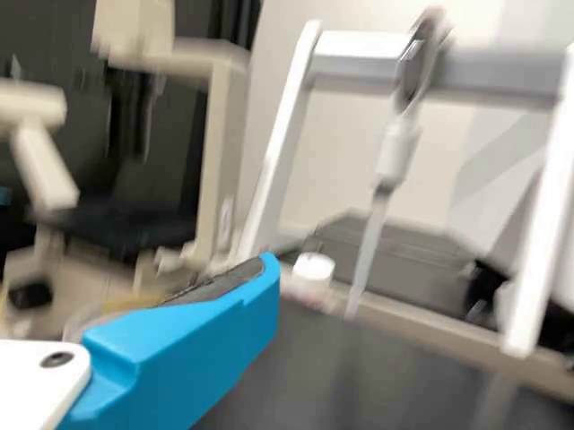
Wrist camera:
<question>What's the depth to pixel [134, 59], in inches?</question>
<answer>18.0in.</answer>
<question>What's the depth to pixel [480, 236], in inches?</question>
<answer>19.0in.</answer>
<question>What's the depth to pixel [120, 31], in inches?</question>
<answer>17.9in.</answer>
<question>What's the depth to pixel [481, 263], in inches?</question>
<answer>22.4in.</answer>
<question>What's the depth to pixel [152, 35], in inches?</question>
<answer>18.3in.</answer>
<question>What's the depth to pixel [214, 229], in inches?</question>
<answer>16.5in.</answer>
